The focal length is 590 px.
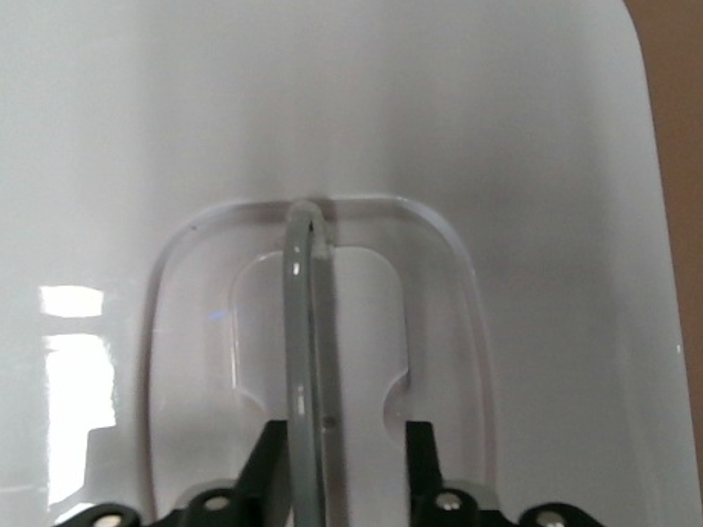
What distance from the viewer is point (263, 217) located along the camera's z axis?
0.20 metres

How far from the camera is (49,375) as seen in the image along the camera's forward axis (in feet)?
0.61

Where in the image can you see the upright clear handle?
[304, 316]

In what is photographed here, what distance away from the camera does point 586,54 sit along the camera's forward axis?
214 mm

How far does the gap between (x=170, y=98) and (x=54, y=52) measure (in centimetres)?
4.0

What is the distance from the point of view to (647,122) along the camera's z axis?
0.21 m

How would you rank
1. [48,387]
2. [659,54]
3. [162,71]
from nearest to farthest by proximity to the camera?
1. [48,387]
2. [162,71]
3. [659,54]

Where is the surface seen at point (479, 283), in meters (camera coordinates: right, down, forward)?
(0.046, 0.007, 0.210)

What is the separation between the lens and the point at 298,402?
0.528ft

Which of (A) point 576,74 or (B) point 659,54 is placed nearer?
(A) point 576,74

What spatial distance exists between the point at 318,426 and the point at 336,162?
9.2 centimetres

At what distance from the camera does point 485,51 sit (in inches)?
8.45

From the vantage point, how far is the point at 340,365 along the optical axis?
0.19 m

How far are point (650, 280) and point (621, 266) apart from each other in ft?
0.04

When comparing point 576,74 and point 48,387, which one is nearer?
point 48,387

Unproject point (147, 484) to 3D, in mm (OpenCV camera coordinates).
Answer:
(-61, 66, 183)

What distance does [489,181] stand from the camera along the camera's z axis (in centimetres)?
21.2

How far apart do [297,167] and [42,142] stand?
0.08 m
